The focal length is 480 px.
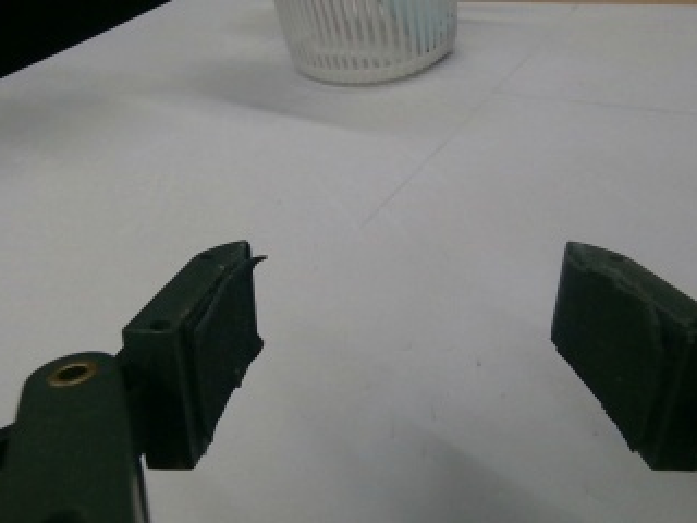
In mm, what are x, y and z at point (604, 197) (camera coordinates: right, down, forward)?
(105, -26, 189)

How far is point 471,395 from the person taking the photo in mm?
139

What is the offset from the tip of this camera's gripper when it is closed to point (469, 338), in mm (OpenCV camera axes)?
(26, 19, 42)

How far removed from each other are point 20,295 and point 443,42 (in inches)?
10.93

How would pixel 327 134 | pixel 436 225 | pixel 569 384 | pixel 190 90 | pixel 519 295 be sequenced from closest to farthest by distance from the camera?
pixel 569 384
pixel 519 295
pixel 436 225
pixel 327 134
pixel 190 90

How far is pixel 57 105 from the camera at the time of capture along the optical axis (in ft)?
1.334

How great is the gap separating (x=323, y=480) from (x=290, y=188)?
149 millimetres

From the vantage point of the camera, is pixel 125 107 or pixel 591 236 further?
pixel 125 107

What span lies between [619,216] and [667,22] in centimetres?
20.7

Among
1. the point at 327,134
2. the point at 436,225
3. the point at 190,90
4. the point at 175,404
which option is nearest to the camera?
the point at 175,404

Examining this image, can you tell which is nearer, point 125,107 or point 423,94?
point 423,94

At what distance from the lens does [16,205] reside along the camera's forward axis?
28.8cm

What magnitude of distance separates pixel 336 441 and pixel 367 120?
0.641ft

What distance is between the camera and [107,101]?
392mm

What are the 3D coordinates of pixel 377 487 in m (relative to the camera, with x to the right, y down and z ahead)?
(0.008, 0.061, 0.127)

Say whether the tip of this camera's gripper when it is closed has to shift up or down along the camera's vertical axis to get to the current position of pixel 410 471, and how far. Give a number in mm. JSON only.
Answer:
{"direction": "down", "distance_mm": 51}

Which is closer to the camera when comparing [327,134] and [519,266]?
[519,266]

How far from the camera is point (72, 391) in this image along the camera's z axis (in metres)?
0.062

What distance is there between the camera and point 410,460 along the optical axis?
130 mm

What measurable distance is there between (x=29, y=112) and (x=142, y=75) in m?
0.097

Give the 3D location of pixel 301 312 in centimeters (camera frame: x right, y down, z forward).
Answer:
(-1.7, 1.9, 17.8)

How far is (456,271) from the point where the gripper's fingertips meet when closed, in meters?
0.071

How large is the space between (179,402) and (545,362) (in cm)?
11.2

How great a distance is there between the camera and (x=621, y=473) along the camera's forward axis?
0.115 metres

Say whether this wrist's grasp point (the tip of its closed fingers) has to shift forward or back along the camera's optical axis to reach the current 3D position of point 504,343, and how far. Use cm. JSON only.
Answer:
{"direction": "forward", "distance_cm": 3.8}

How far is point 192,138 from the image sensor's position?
1.013 ft

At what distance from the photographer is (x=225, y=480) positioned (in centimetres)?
13.7
